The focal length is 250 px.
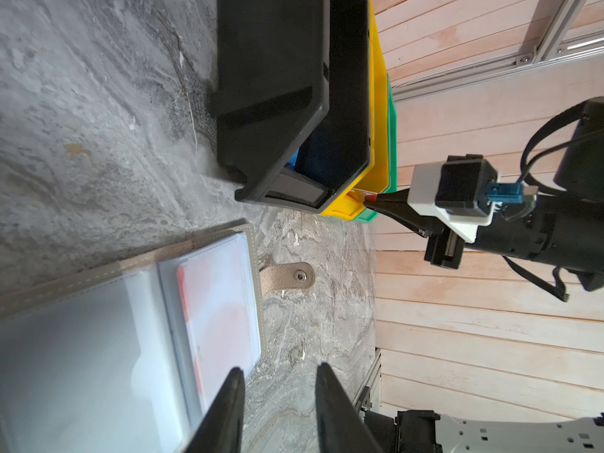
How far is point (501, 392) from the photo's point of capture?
683 mm

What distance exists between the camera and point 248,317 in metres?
0.179

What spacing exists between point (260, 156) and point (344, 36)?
167 millimetres

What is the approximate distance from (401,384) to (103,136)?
2.977 feet

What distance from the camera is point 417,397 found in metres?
0.758

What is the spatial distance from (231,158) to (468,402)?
0.879 m

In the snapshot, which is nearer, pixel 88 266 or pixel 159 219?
pixel 88 266

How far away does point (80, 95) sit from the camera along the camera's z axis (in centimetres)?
9.7

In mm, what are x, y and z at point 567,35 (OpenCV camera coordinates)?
(591, -401, 643)

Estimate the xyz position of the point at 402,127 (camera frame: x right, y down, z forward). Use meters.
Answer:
(0.304, -0.285, 0.825)

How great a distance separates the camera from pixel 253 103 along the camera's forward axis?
0.469 ft

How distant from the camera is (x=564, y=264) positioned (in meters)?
0.242

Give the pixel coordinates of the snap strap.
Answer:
(285, 276)

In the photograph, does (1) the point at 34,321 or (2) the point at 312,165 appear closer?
(1) the point at 34,321

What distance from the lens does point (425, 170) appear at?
19.8 centimetres

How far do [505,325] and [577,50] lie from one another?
61.6cm

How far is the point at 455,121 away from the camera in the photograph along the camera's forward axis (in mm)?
768

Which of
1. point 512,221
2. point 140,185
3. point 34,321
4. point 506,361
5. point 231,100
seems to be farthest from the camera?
point 506,361
